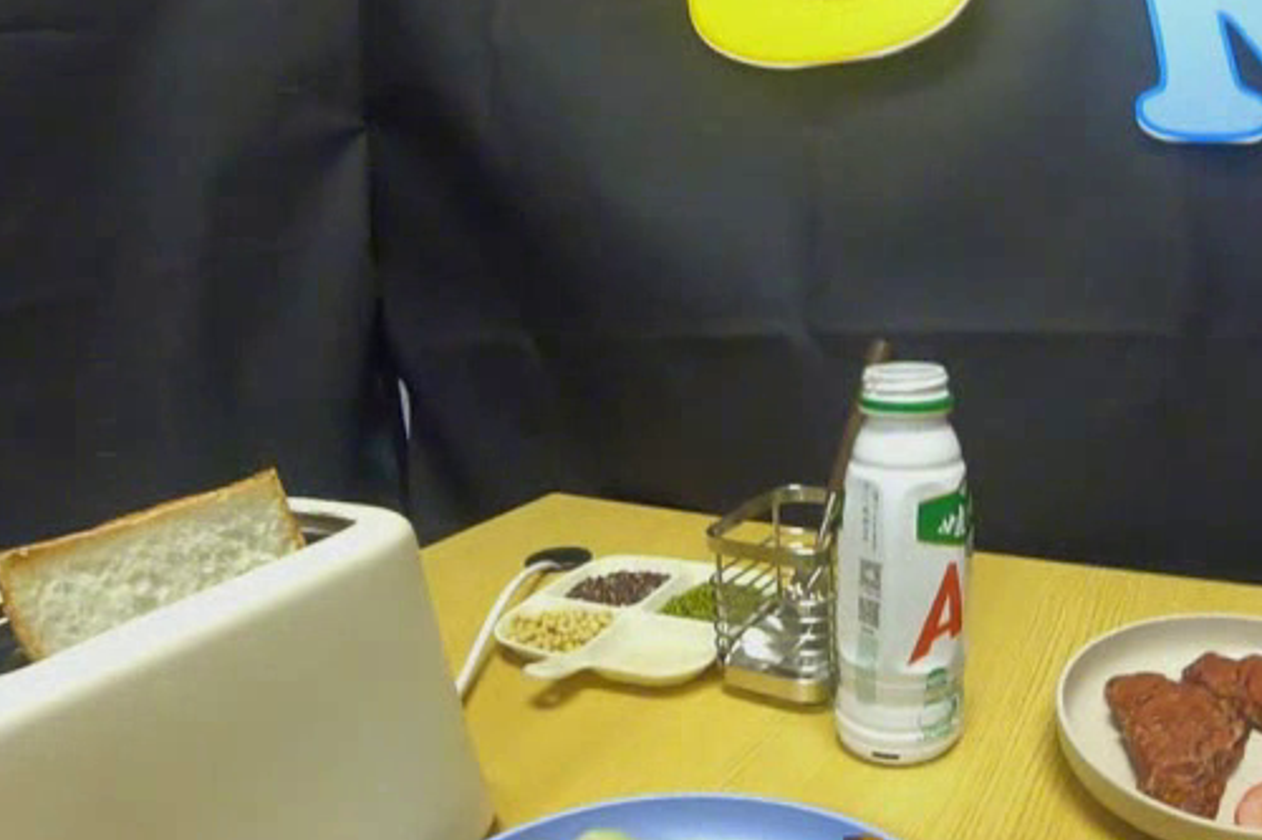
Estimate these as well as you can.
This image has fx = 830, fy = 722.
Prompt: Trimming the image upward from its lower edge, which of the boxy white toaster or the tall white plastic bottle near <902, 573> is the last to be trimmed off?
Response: the tall white plastic bottle

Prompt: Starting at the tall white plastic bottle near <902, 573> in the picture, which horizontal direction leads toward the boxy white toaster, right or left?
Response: left

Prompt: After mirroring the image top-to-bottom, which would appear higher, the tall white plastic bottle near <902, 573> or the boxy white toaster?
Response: the boxy white toaster

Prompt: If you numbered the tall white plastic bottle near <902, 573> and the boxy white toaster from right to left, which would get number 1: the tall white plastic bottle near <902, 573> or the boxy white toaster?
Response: the tall white plastic bottle

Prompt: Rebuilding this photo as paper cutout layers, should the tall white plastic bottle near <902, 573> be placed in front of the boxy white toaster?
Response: no

